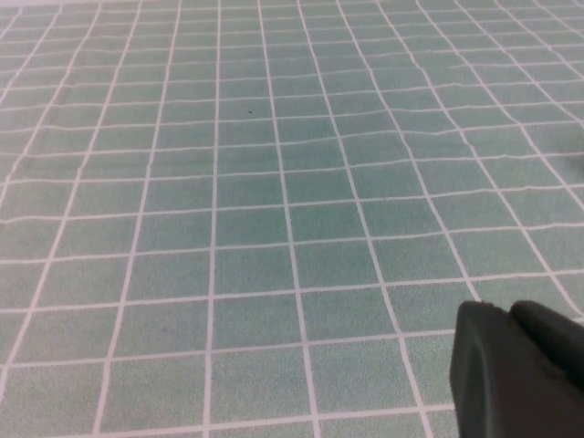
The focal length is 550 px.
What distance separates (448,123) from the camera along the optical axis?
1.339 ft

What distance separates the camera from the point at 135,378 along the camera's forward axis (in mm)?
244

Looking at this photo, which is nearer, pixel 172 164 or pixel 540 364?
pixel 540 364

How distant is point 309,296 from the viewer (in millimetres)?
279

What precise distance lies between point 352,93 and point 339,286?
0.22 metres

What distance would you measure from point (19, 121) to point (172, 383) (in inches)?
10.90

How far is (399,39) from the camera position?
523 millimetres

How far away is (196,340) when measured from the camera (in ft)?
0.85

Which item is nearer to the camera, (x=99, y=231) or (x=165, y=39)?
(x=99, y=231)

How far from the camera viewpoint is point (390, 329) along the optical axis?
10.33 inches

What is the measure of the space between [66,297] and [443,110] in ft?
0.97

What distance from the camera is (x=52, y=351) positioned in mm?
256

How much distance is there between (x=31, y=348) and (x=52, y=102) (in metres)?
0.25

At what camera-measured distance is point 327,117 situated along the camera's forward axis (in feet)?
1.37

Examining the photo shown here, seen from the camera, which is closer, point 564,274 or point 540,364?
point 540,364

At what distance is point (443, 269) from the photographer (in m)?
0.29

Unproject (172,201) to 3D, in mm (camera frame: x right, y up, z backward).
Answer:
(-72, 19, -342)

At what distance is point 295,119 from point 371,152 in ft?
0.23

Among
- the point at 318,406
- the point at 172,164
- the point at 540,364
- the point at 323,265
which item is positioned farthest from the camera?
the point at 172,164

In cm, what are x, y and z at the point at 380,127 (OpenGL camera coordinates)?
(6.7, 7.6, -40.6)

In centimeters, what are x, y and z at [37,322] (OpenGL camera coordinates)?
(-12.1, -4.4, -26.9)

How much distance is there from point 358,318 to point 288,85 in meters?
0.26

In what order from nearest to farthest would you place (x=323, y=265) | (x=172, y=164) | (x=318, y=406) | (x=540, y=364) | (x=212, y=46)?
(x=540, y=364) < (x=318, y=406) < (x=323, y=265) < (x=172, y=164) < (x=212, y=46)
